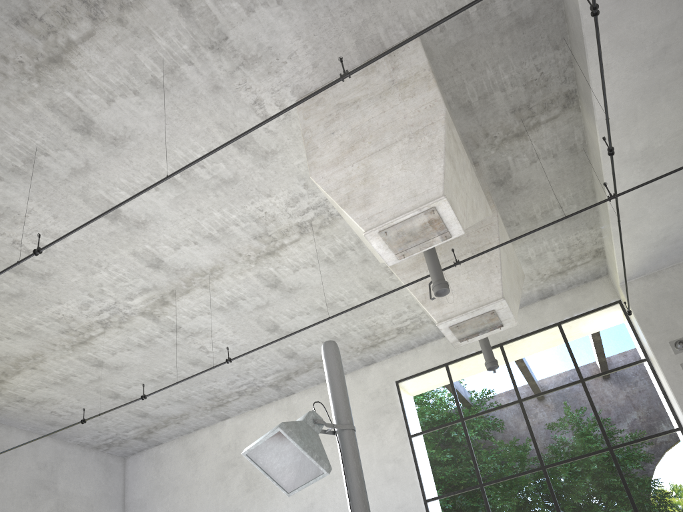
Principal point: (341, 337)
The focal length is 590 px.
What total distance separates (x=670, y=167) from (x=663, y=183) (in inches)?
15.7

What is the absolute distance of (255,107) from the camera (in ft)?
28.1

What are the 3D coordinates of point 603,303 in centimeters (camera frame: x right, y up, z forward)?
(636, 83, 1419)

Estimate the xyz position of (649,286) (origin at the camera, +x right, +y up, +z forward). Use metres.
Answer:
(6.87, 1.14, 13.07)

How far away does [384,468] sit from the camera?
15134 mm

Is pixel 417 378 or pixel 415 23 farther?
pixel 417 378

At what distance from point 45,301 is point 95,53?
226 inches

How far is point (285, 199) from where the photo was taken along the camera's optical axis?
33.7 feet

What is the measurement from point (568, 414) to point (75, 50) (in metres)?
27.0

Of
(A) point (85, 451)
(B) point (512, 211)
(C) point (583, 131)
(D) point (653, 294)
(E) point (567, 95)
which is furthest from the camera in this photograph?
(A) point (85, 451)

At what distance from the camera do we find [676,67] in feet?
27.1

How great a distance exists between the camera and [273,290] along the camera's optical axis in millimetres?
12595

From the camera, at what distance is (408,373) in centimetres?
1587

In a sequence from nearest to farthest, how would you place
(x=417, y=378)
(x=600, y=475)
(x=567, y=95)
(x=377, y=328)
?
1. (x=567, y=95)
2. (x=377, y=328)
3. (x=600, y=475)
4. (x=417, y=378)

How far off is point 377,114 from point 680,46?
4276 mm

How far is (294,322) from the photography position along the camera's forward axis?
1386 cm

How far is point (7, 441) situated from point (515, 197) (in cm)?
1424

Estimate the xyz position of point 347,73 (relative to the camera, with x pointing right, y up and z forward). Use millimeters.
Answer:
(57, 2659, 5888)

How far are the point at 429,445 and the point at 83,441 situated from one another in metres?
16.8

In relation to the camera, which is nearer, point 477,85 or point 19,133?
point 19,133

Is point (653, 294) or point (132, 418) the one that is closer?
point (653, 294)

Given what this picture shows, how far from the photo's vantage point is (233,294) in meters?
12.5

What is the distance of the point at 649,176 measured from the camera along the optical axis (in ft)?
33.6
